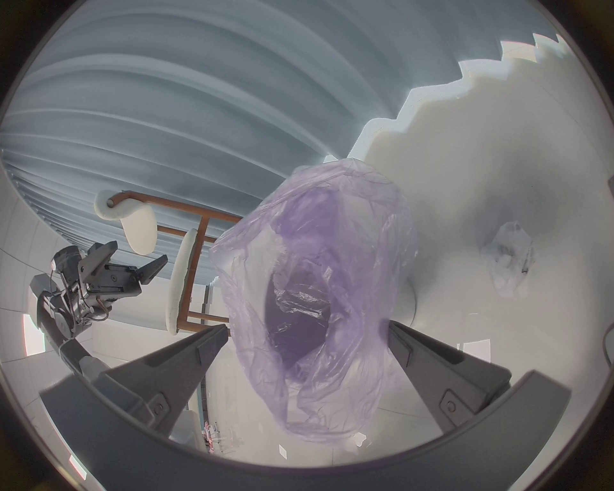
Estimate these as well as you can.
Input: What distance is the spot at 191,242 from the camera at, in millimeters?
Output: 477 mm.
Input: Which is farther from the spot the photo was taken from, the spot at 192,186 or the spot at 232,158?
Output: The spot at 192,186.
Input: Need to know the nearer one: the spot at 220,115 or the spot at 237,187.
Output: The spot at 220,115.
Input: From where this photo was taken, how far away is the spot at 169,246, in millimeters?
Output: 1273 mm.
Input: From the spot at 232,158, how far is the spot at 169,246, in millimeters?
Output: 1259 mm.
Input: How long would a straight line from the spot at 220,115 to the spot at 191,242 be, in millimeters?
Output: 416 mm.
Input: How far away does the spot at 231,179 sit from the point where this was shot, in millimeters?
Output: 620 mm.
